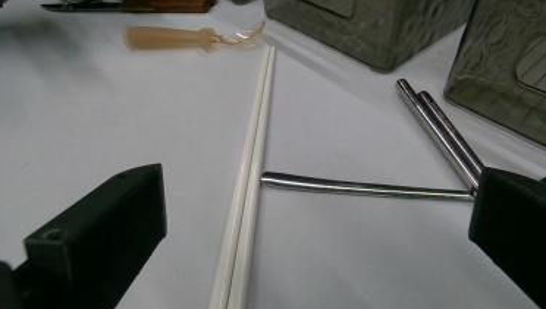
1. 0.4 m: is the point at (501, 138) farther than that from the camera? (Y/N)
N
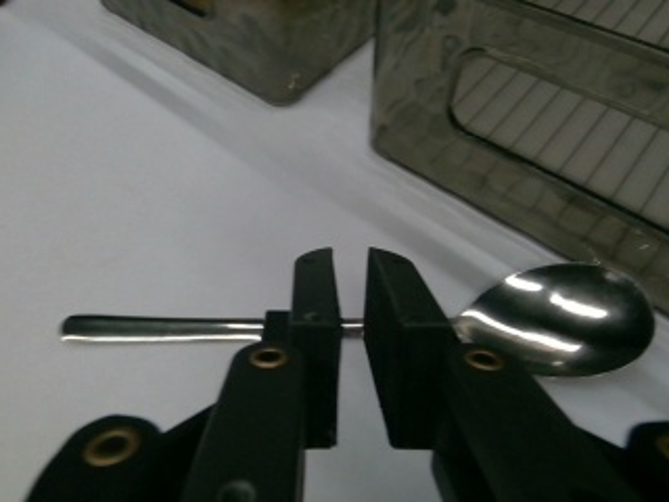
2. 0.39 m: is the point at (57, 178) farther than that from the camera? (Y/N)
N
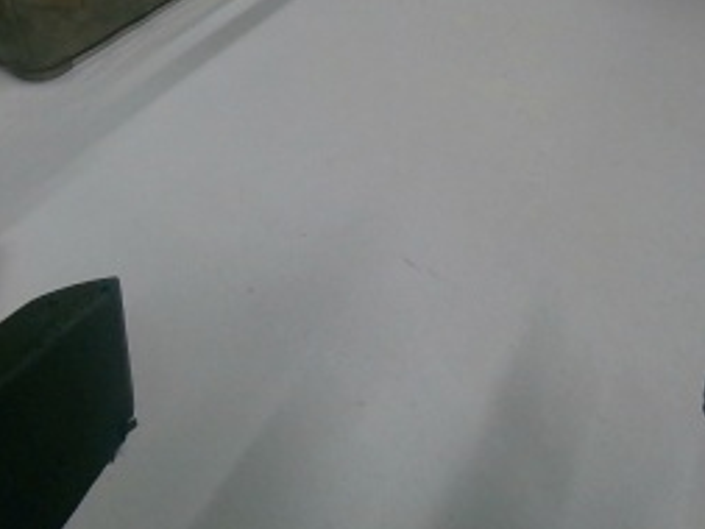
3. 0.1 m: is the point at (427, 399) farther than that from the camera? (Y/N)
Y
